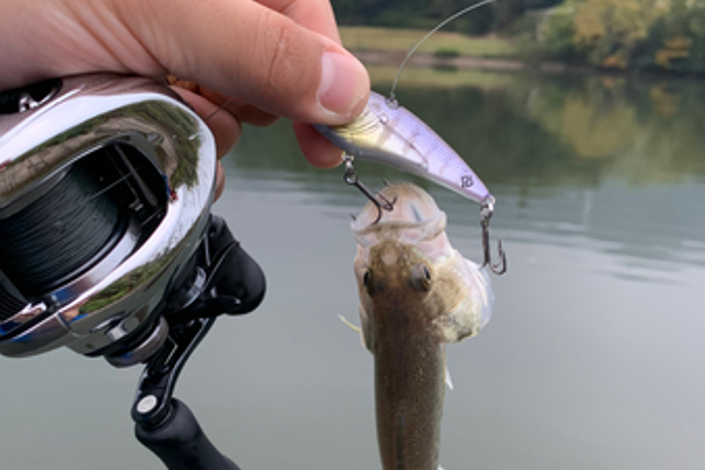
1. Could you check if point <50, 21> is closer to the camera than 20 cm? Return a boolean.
False
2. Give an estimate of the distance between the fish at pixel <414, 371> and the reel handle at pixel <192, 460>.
Roughly 7 cm.
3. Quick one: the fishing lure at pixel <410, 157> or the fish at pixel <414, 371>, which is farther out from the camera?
The fish.
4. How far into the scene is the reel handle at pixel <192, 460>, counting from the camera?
Roughly 30 cm.
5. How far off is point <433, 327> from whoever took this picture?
Roughly 30 cm.
